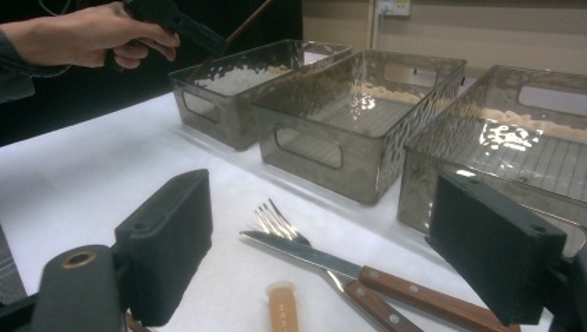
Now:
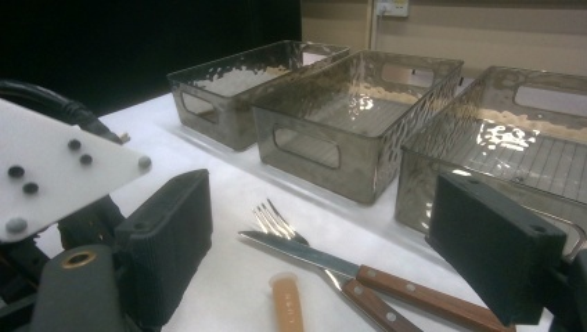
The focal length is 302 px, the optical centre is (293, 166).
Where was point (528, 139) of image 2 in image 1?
[531, 139]
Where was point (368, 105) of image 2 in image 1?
[370, 105]
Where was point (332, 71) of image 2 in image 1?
[334, 70]
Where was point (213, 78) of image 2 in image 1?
[215, 77]
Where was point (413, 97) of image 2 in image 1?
[415, 97]
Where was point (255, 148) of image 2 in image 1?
[256, 148]
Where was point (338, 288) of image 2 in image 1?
[340, 289]
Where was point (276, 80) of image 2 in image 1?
[277, 80]
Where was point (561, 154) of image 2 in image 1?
[565, 154]
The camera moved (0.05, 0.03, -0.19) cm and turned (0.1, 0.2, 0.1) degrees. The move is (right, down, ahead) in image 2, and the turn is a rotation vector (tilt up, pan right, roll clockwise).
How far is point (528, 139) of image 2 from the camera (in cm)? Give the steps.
In image 1: (531, 139)
Lens distortion: small
Without the rotation = (531, 139) rotated by (-0.1, -0.2, -0.1) degrees = (529, 139)
Parallax in x = 529 - 528 = 1 px, too small to triangulate
Estimated depth: about 37.1 cm
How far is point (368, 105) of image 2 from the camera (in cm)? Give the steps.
In image 1: (370, 105)
Lens distortion: small
Without the rotation = (370, 105) rotated by (-0.1, -0.2, -0.1) degrees = (369, 105)
Parallax in x = 369 - 368 = 1 px, too small to triangulate
Estimated depth: about 48.4 cm
